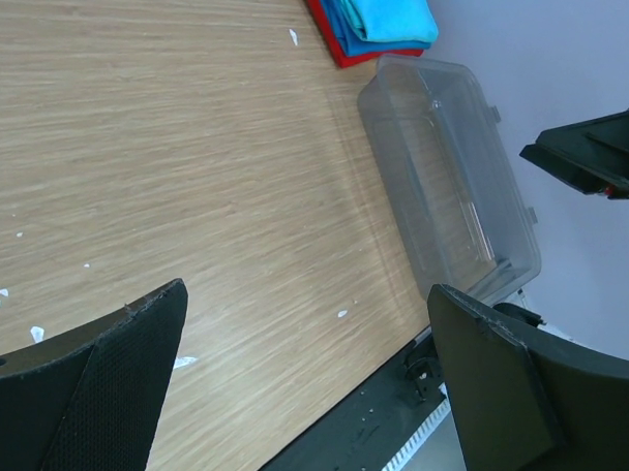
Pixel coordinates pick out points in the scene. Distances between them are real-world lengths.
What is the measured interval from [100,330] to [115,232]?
345mm

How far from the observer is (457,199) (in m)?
0.800

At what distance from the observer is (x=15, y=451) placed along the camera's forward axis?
0.064 m

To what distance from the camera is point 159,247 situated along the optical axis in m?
0.431

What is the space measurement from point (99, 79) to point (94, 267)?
20.7 cm

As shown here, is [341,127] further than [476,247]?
No

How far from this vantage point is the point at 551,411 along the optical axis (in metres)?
0.073

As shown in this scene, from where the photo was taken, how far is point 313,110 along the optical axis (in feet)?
2.049

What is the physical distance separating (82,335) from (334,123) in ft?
1.945

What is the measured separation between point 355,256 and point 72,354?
528 millimetres

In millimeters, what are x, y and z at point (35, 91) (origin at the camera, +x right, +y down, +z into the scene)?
(-273, -141, 397)

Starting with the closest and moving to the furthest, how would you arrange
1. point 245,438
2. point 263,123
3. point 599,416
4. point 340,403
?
point 599,416, point 245,438, point 340,403, point 263,123

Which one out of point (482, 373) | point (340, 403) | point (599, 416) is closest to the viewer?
point (599, 416)

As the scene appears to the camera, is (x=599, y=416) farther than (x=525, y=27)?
No

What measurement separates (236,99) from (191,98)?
0.064 m

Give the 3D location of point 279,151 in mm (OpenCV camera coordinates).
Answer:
(-48, -116, 563)

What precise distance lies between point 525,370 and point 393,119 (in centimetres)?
59.3

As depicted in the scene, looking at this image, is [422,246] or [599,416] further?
[422,246]

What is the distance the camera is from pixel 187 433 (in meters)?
0.399

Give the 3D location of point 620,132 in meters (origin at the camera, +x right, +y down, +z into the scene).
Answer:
(0.256, -0.086, 0.333)

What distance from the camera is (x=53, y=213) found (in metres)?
0.379

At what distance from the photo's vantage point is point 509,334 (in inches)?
3.60

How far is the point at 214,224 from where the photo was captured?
1.561ft
